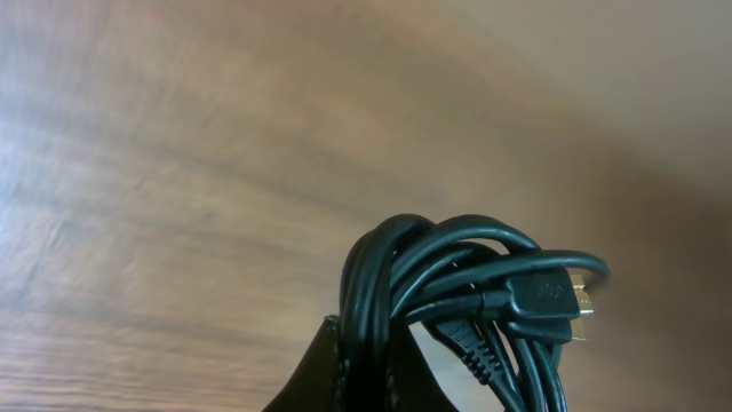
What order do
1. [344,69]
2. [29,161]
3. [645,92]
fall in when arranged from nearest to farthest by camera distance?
[29,161]
[344,69]
[645,92]

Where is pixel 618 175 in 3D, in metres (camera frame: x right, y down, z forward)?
(0.331, -0.041, 0.484)

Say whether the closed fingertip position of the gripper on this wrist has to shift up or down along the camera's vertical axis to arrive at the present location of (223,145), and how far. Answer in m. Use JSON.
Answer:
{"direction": "up", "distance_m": 0.075}

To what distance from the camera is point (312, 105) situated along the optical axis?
0.286m

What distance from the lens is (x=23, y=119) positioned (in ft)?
0.655

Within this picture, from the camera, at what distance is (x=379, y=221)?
298 mm

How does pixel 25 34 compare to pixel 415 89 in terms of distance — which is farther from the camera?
pixel 415 89

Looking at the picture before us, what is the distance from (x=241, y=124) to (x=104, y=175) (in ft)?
0.288

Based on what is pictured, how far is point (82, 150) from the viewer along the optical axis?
0.210m

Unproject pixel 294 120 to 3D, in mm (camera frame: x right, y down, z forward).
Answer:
(-54, -64, 276)

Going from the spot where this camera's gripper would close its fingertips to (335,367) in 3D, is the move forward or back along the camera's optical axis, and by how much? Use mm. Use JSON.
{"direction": "back", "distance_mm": 24}

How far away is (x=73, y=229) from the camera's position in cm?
20.2

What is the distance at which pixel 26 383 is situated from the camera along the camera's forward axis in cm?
18.4

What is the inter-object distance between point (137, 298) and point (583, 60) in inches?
18.19

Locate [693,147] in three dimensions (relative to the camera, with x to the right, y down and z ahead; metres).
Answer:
(0.448, -0.082, 0.503)

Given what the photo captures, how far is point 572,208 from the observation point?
42.5 centimetres

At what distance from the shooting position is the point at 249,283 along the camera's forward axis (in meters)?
0.243

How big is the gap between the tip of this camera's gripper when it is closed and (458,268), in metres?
0.032

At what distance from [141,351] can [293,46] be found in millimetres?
232

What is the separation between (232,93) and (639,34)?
1.247 feet

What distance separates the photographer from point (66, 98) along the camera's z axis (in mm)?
210

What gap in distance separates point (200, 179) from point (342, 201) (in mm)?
101

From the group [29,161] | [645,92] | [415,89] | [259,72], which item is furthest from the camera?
[645,92]

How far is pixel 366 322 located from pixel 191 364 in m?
0.183

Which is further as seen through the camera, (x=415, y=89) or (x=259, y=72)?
(x=415, y=89)

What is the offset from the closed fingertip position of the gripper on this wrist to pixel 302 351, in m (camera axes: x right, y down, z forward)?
(-0.043, 0.065, 0.157)

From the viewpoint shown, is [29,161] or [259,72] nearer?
[29,161]
